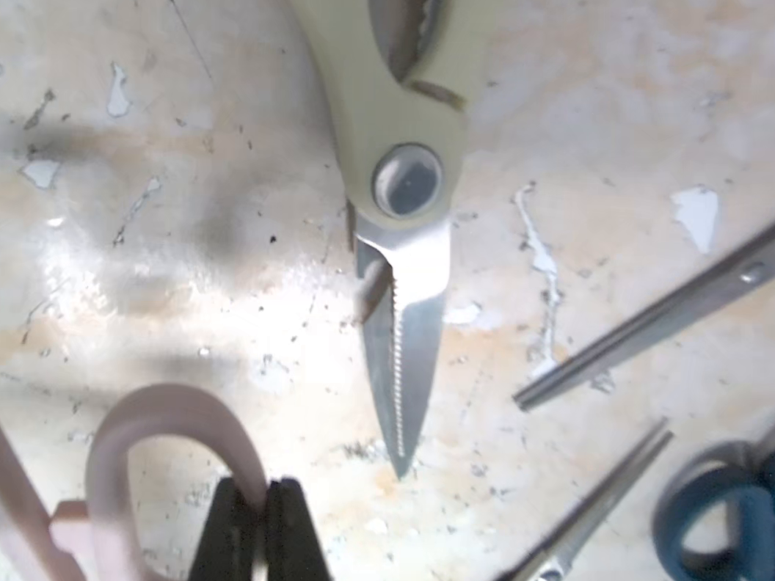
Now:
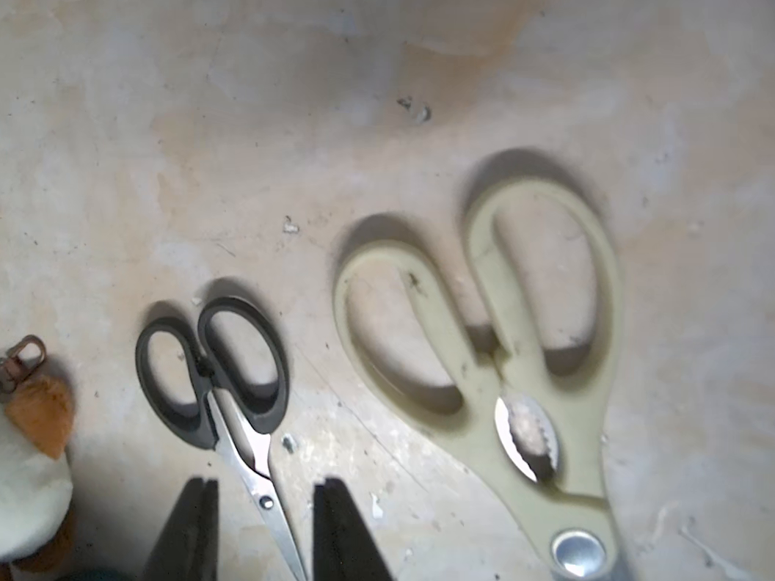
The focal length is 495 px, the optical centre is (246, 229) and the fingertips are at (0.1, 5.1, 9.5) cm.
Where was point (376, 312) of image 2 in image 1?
out of view
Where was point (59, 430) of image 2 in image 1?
out of view
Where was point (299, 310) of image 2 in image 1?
out of view
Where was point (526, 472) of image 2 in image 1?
[381, 34]
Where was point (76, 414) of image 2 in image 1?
out of view
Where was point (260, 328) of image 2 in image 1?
out of view
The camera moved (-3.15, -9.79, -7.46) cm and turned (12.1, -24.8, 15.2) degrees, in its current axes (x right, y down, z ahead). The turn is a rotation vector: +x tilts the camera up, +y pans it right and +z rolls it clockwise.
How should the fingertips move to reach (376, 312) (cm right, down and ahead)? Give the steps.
Same point in image 1: out of view, so can't triangulate
Depth by eye ≈ 16.8 cm
Right of the camera ≈ 4.4 cm
Down from the camera ≈ 2.6 cm
From the fingertips = (right, down, depth) - fingertips = (4.4, 2.6, 16.8) - (0.1, 5.1, 9.5) = (4.3, -2.5, 7.3) cm
Would closing now pinch that exact spot? no
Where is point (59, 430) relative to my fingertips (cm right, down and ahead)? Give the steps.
Same point in image 1: out of view, so can't triangulate
Depth by eye ≈ 19.8 cm
Right of the camera ≈ -7.5 cm
Down from the camera ≈ 7.5 cm
From the fingertips = (right, down, depth) - fingertips = (-7.5, 7.5, 19.8) - (0.1, 5.1, 9.5) = (-7.6, 2.4, 10.3) cm
Would closing now pinch that exact spot? no
